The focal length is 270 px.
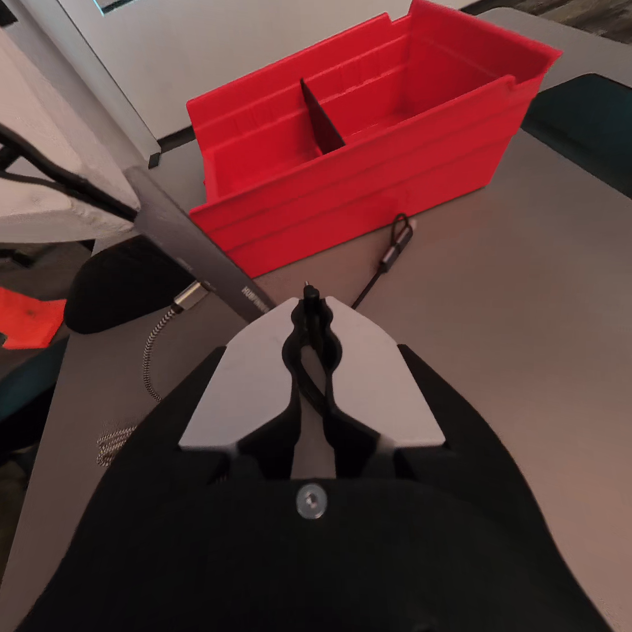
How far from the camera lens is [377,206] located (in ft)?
0.811

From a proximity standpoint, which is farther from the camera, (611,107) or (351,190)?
(611,107)

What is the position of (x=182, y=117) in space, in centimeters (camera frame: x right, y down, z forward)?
(-110.3, -164.1, 219.1)

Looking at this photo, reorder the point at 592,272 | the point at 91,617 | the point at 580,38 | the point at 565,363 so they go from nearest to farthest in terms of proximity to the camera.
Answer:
the point at 91,617
the point at 565,363
the point at 592,272
the point at 580,38

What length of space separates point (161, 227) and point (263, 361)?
2.39 inches

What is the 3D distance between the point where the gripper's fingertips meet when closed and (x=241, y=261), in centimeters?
13.9

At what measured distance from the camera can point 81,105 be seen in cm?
182.1

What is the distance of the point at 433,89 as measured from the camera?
0.969ft

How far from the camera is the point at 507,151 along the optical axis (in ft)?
0.946

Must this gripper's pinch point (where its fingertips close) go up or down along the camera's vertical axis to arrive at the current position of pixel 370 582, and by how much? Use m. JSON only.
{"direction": "down", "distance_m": 0.048}

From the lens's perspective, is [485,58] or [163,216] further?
[485,58]

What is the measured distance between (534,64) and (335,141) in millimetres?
157

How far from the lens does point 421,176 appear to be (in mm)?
233

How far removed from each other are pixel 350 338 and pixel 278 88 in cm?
35.5

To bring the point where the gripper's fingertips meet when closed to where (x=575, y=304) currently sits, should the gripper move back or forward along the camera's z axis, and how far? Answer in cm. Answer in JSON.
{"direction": "forward", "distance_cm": 5.2}

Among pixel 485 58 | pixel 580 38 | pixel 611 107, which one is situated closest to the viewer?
pixel 485 58

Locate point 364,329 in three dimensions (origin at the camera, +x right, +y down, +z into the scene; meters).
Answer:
(0.019, 0.005, 0.104)

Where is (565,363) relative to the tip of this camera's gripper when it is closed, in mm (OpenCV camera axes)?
(171, 40, 36)

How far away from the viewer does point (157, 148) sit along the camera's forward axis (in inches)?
88.85

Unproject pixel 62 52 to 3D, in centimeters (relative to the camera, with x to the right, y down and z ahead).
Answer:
(-144.2, -149.9, 151.0)

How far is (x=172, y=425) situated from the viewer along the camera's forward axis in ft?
0.223

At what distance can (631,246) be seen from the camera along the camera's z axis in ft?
0.681

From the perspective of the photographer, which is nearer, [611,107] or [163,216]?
[163,216]

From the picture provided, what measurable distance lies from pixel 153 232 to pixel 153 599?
0.097 meters

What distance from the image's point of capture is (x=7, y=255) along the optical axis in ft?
6.553

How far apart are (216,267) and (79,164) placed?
0.047 m

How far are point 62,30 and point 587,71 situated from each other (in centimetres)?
261.2
